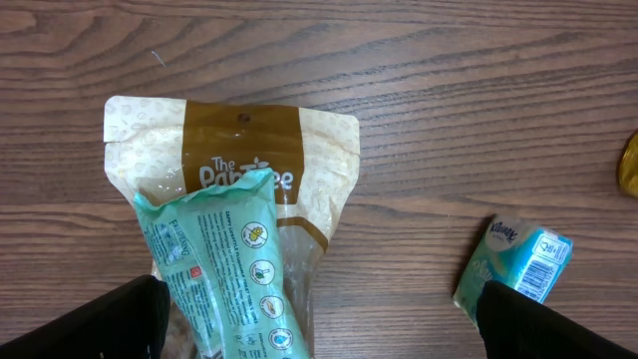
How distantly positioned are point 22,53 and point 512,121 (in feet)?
1.098

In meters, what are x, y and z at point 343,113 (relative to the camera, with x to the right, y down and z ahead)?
(0.016, -0.047, 0.225)

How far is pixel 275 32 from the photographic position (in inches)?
8.53

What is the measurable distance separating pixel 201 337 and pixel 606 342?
0.559 ft

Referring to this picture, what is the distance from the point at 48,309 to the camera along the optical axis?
22.0 centimetres

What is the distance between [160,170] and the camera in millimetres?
178

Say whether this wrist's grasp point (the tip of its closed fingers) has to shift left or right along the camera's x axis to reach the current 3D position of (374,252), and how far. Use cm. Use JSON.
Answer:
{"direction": "right", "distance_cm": 4.1}

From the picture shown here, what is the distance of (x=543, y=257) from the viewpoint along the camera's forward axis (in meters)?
0.190

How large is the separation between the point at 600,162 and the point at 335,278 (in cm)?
22.1

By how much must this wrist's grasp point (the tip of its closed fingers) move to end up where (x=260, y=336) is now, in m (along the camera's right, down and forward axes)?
(-0.030, 0.047, 0.070)

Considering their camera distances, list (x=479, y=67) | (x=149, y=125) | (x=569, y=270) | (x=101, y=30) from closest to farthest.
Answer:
(x=149, y=125) < (x=101, y=30) < (x=479, y=67) < (x=569, y=270)

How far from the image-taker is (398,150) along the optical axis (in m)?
0.231

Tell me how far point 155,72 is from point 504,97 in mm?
245

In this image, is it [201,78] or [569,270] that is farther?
[569,270]

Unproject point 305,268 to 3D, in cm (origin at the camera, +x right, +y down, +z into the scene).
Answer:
(-0.9, 5.5, 20.1)

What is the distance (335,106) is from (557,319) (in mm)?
180

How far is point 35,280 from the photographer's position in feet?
0.715

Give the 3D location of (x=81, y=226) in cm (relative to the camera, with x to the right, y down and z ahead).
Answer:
(-16.2, 3.2, 21.7)

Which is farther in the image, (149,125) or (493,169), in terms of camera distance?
(493,169)

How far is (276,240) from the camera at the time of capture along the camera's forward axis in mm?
159

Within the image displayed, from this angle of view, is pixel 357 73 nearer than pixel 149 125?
No

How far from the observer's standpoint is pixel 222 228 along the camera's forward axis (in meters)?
0.157

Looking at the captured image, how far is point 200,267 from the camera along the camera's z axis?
0.165 metres

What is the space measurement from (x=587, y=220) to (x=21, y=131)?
1.342ft

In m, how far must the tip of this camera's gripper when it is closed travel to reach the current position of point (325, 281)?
0.146

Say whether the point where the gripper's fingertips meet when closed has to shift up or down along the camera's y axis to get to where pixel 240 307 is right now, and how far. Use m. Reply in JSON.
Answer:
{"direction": "down", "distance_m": 0.031}

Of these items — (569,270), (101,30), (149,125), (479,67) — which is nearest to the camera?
(149,125)
